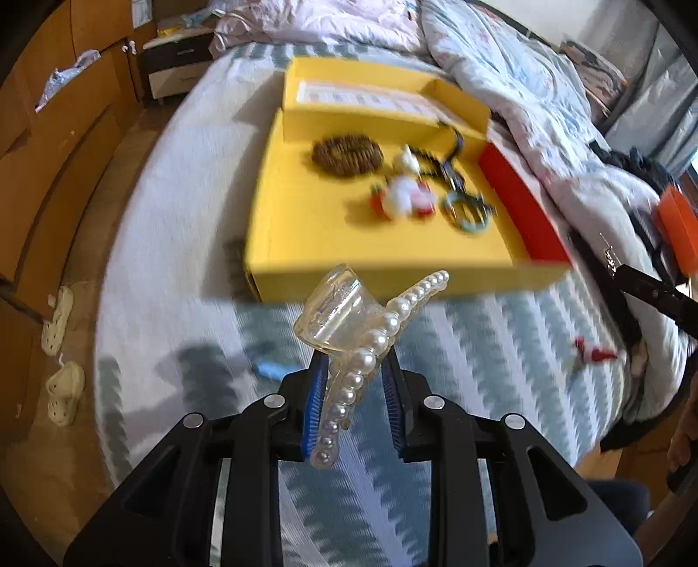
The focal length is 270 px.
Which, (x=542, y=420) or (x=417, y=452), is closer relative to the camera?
(x=417, y=452)

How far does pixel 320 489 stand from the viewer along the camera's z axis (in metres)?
0.161

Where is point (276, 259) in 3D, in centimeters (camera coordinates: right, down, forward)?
(-6.8, -2.2, 24.1)

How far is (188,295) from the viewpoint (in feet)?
0.694

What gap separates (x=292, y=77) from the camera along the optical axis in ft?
1.250

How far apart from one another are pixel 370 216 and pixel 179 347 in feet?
0.742

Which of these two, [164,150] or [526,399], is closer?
[526,399]

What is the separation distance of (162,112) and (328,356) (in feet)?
5.401

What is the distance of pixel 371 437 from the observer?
0.193 meters

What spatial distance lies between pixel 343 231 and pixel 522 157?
1.569ft

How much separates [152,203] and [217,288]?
16.6cm

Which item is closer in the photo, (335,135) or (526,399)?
(526,399)

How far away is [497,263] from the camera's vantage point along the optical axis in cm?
20.8

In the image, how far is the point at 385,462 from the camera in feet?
0.600

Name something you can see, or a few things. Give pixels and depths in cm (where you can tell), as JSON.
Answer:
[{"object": "teal ring band", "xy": [467, 210]}, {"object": "brown scrunchie", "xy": [346, 153], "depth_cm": 30.9}, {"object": "yellow box", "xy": [305, 227], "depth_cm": 26.3}]

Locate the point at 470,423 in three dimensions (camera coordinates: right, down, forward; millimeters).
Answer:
(35, 40, 65)

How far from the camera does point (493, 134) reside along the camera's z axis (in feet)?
1.507

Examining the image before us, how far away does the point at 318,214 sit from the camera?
0.899ft
